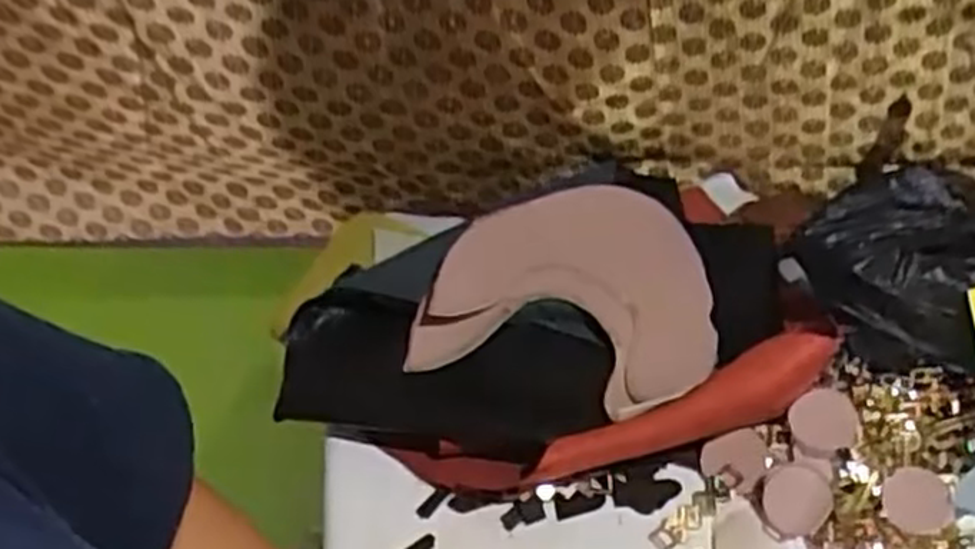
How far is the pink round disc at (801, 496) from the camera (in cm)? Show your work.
Edge pixels: (797, 463), (797, 537)
True span ≈ 3.9 cm
Span in pixels = 537 - 463 = 74 px
Focal length ≈ 940 px
Depth = focal length × true span / span in pixels = 940 × 3.9 / 74 = 49.5 cm
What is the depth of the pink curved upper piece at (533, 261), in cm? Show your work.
Edge pixels: (409, 337), (719, 337)
True span ≈ 18.9 cm
Span in pixels = 719 - 409 = 310 px
Depth = focal length × true span / span in pixels = 940 × 18.9 / 310 = 57.3 cm
